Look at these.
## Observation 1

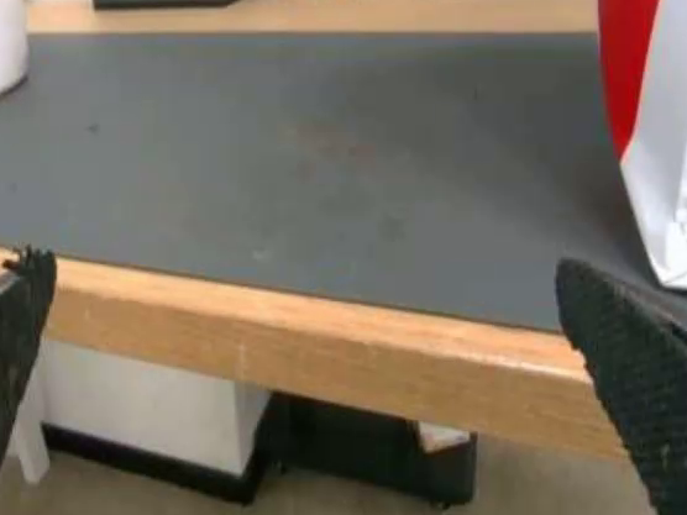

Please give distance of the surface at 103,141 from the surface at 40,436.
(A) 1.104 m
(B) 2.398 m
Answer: A
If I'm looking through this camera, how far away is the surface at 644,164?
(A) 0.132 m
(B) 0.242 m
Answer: B
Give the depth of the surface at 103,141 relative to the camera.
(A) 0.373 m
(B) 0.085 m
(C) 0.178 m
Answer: A
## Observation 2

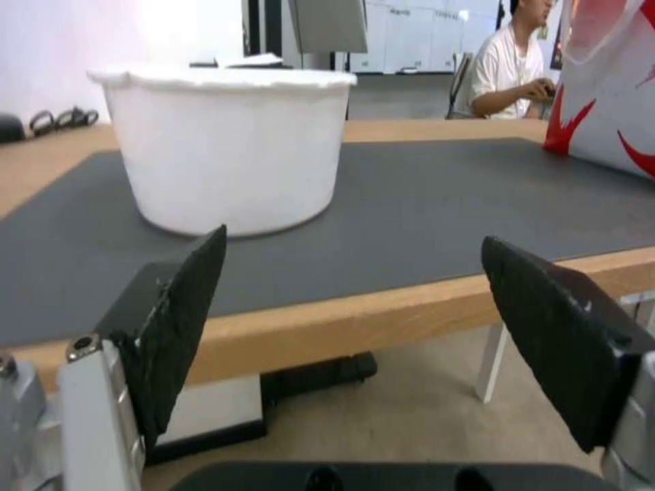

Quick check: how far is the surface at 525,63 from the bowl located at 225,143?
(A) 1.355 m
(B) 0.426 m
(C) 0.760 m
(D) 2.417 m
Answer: D
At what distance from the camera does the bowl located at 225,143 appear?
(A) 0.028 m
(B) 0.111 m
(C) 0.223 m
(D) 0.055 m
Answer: C
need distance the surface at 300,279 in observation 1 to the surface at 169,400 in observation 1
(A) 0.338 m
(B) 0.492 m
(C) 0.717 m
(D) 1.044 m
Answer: D
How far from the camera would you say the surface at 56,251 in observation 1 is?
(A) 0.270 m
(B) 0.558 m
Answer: A
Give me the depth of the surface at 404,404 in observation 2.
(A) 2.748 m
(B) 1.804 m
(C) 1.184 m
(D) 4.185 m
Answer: C
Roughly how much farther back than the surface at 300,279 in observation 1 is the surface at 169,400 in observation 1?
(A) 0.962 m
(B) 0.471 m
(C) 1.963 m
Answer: A
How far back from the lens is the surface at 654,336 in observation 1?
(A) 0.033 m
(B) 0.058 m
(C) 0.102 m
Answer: C
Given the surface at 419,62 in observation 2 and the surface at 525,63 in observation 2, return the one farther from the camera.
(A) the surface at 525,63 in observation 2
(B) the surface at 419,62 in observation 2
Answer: B
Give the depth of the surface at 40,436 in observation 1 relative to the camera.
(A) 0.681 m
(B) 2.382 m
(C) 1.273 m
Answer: C
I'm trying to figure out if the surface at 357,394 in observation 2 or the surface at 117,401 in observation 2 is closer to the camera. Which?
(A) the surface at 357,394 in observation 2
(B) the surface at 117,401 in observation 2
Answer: B
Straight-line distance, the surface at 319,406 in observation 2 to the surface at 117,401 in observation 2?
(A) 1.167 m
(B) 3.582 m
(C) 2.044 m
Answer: A
